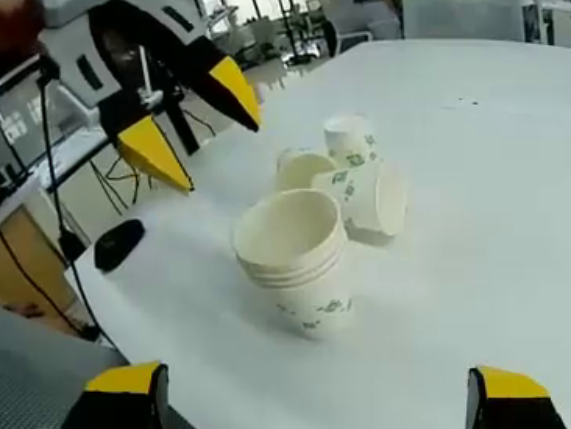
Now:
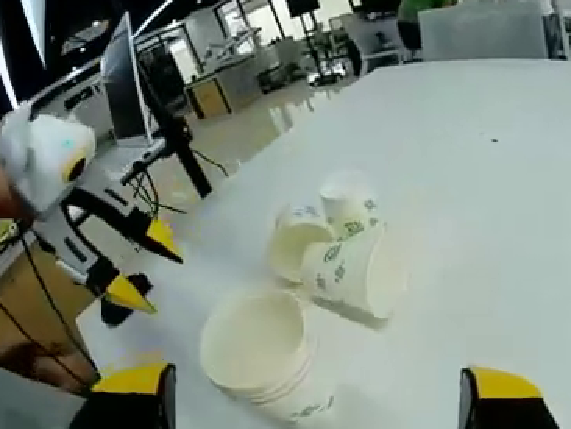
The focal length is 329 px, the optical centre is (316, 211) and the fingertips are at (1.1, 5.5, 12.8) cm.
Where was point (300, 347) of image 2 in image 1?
[331, 235]
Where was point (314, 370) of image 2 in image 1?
[341, 262]
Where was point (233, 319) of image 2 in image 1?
[268, 207]
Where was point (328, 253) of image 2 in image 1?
[336, 177]
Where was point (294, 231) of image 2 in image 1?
[298, 162]
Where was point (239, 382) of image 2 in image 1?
[270, 260]
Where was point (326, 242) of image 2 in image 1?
[331, 171]
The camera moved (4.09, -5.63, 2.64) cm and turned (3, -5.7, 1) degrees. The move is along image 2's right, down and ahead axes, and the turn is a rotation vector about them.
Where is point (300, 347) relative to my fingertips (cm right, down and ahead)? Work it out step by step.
Same point in image 1: (331, 235)
Lens distortion: too large to triangulate
Estimated depth: about 17.2 cm
Right of the camera: about -0.9 cm
Down from the camera: about 7.5 cm
Offset = (right, down, depth) - fingertips = (-0.9, 7.5, 17.2) - (1.1, 5.5, 12.8) = (-2.0, 2.0, 4.4) cm
Between the fingers? no
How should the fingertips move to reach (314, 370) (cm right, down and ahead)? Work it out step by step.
Same point in image 1: (341, 262)
Lens distortion: too large to triangulate
Estimated depth: about 18.4 cm
Right of the camera: about -0.1 cm
Down from the camera: about 9.7 cm
Offset = (right, down, depth) - fingertips = (-0.1, 9.7, 18.4) - (1.1, 5.5, 12.8) = (-1.2, 4.2, 5.6) cm
Between the fingers? no
